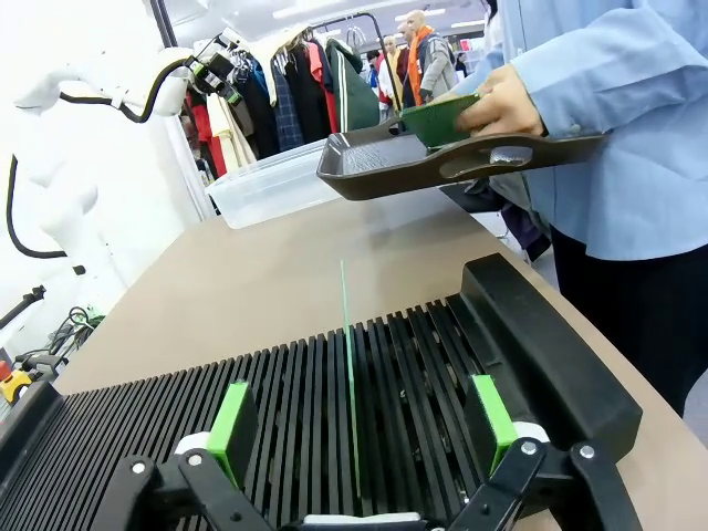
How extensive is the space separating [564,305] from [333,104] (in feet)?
5.731

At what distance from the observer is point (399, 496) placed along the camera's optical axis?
0.539 feet

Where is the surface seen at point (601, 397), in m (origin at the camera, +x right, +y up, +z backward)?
(0.106, -0.053, -0.143)

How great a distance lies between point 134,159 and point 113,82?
111.2 cm

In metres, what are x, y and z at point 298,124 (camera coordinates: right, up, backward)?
(-0.273, 0.723, -1.825)

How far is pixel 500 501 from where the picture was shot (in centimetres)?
7.5

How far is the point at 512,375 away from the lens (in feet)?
0.676

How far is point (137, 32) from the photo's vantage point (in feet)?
5.560

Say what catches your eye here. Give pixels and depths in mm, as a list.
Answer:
- rack [426,343]: 264 mm

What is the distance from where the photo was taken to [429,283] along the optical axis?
0.372 meters

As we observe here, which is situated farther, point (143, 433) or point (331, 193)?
point (331, 193)

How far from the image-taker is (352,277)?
1.429 feet

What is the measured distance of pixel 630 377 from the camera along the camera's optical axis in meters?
0.200

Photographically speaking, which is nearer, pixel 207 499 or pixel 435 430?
pixel 207 499

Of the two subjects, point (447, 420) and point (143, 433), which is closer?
point (447, 420)

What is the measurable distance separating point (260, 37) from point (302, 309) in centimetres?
663.1

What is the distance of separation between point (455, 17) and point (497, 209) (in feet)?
24.067

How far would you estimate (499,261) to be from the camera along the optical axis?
0.275 m
